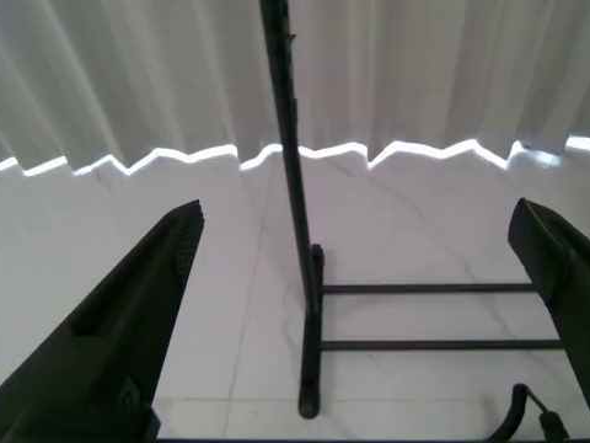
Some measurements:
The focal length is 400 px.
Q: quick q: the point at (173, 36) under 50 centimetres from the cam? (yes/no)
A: No.
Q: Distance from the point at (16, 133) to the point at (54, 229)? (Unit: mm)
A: 379
